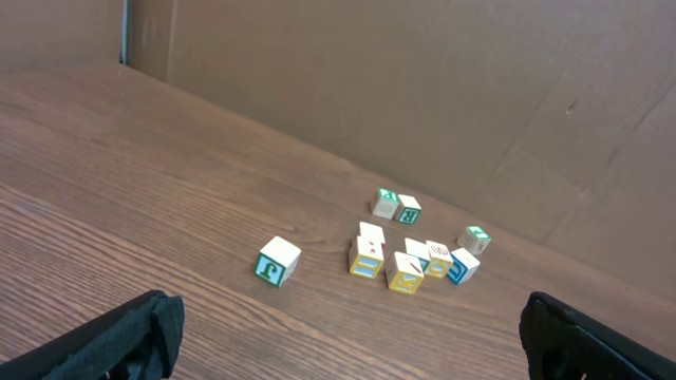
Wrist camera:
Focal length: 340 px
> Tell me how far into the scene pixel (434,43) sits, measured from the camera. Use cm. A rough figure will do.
53 centimetres
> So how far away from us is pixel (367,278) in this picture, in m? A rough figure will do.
0.38 metres
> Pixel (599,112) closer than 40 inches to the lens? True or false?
true
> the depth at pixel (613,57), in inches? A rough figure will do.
19 inches
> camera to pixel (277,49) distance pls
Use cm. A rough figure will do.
59 centimetres
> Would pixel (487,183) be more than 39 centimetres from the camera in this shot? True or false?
true
